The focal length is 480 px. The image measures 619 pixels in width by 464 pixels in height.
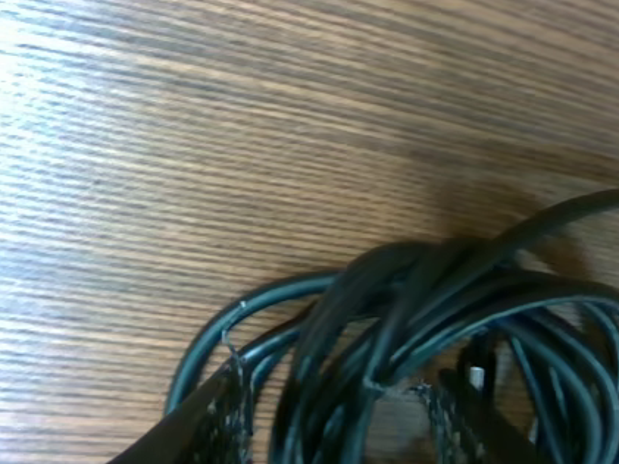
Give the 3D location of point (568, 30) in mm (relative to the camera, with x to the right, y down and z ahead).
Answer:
(68, -53, 119)

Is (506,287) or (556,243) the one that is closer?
(506,287)

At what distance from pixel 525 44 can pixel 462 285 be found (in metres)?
0.07

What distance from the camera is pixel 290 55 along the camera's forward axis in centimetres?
11.3

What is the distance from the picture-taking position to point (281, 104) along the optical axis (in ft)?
0.38

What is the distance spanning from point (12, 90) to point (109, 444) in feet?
0.31

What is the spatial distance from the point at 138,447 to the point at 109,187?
2.75 inches

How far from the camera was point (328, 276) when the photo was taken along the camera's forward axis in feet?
0.42

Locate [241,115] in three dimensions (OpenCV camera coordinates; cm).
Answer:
(-1.6, -2.8, 11.6)

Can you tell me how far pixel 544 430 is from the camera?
136mm

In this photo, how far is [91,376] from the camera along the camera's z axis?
0.13 metres

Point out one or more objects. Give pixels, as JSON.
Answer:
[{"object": "cables", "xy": [466, 316]}]

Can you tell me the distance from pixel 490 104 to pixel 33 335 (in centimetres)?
13.1

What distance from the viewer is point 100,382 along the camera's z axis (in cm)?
13.0

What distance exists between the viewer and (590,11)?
0.12 m

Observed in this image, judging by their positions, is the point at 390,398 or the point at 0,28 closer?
the point at 0,28

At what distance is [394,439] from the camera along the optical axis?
14.7cm

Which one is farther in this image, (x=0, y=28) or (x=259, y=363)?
(x=259, y=363)
